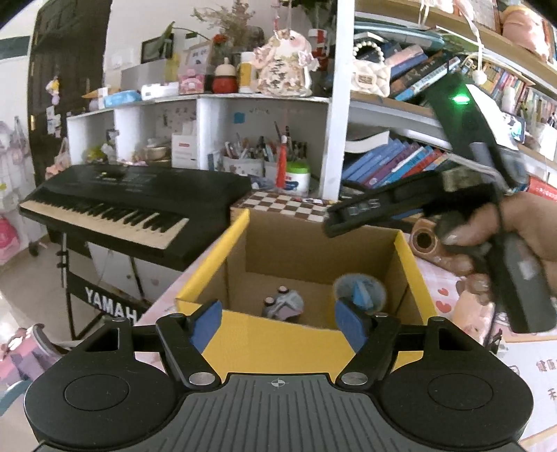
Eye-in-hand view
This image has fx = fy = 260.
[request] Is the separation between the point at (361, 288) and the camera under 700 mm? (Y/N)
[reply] Y.
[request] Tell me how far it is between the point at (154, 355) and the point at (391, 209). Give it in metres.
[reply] 0.294
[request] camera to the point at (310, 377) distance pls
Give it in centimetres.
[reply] 6.1
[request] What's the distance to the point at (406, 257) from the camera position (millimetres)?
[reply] 302
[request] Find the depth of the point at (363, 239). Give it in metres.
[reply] 0.363
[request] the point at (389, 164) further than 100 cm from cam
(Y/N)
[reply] N.
